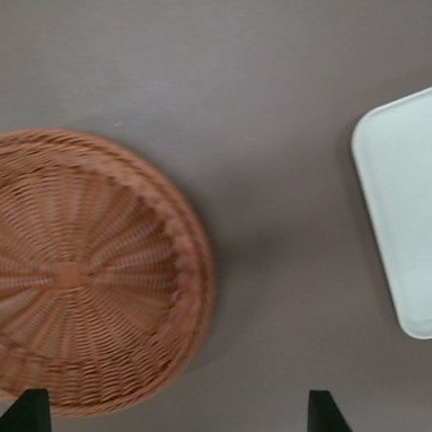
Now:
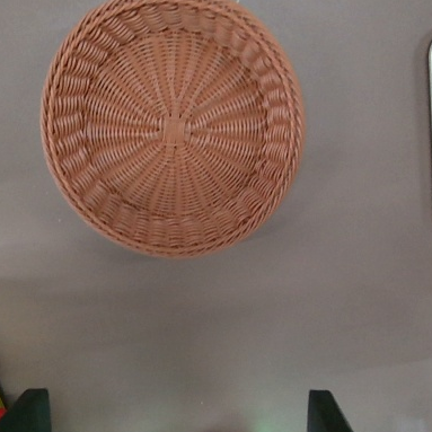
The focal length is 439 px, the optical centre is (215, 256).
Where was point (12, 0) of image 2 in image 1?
out of view
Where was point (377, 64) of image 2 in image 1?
[294, 167]
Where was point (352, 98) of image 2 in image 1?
[273, 207]
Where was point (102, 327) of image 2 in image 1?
out of view
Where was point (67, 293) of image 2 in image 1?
out of view
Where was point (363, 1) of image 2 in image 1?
[264, 102]
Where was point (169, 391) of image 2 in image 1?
out of view
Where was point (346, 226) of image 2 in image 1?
[295, 344]
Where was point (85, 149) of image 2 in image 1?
out of view
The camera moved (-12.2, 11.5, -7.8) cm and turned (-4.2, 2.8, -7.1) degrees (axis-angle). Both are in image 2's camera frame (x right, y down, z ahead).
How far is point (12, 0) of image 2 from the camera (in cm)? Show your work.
Match in image 1: out of view, so can't triangulate
Depth ≈ 48.1 cm
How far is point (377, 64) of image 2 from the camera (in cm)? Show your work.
Match in image 1: (294, 167)
Lens distortion: small
With the camera's turn undone = (294, 167) rotated by (4.2, -2.8, 7.1) degrees = (286, 143)
Parallax in x = 286 - 377 = -91 px
Pixels from centre = 286 - 215 = 71 px
Depth = (focal length × move right - pixels from centre × move ahead) / parallax = (439 × (-12.2) - 71 × (-7.8)) / (-91) = (-5355.8 - (-553.8)) / (-91) = -4802 / (-91) = 52.8 cm
